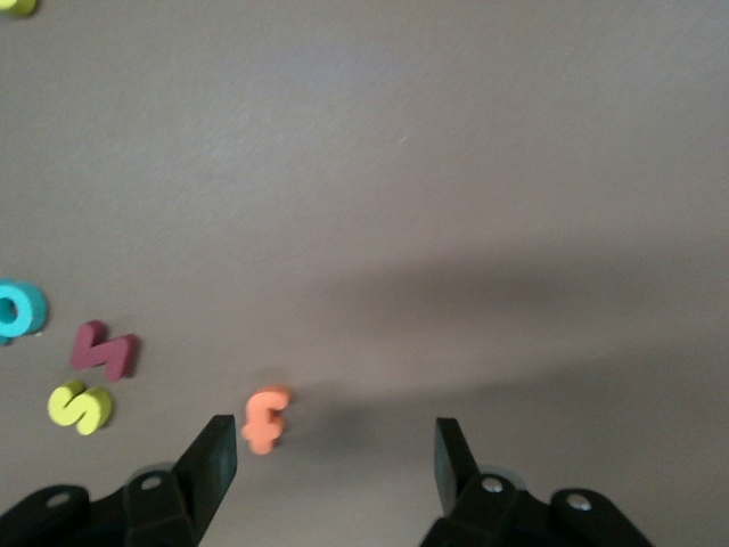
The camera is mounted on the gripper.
Estimate the camera's range to point (226, 122). Give it in cm.
=> 18.5 cm
What is the depth value of point (273, 204) in cm?
=> 18.9 cm
Let me know the depth of point (254, 185). Give it in cm.
=> 18.9 cm
